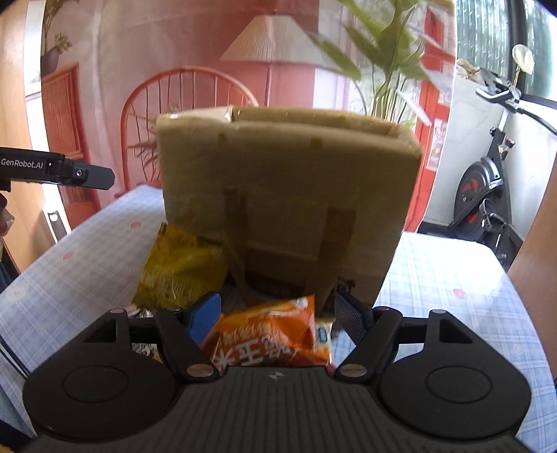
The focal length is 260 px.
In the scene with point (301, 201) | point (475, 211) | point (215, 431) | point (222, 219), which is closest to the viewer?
point (215, 431)

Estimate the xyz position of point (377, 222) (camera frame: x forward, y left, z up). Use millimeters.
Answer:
(229, -95, 10)

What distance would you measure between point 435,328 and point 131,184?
0.799 metres

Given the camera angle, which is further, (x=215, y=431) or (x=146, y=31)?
(x=146, y=31)

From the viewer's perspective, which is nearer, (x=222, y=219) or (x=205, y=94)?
(x=222, y=219)

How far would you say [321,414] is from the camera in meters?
0.042

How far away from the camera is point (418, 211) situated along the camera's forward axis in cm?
70.2

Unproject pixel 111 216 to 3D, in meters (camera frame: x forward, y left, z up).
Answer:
(0.507, 0.370, 0.037)

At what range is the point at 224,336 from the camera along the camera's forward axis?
17.0 centimetres

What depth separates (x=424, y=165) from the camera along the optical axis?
62.8cm

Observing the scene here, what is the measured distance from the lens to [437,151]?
0.600m

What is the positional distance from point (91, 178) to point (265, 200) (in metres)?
0.166

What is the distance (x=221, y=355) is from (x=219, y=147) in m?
0.187

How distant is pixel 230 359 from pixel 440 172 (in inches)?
67.92

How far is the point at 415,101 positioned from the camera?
0.534 m

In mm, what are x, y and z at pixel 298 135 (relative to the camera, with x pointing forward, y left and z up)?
(213, -20, 83)

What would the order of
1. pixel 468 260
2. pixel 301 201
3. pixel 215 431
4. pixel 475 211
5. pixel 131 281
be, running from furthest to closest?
pixel 475 211, pixel 468 260, pixel 131 281, pixel 301 201, pixel 215 431

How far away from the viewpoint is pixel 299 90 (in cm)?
54.6

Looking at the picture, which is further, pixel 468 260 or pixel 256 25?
pixel 256 25

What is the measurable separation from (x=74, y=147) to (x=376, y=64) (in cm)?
87.7

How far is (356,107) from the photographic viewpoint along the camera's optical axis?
56.1cm

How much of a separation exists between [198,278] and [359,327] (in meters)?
0.223

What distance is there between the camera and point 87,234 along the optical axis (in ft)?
1.454
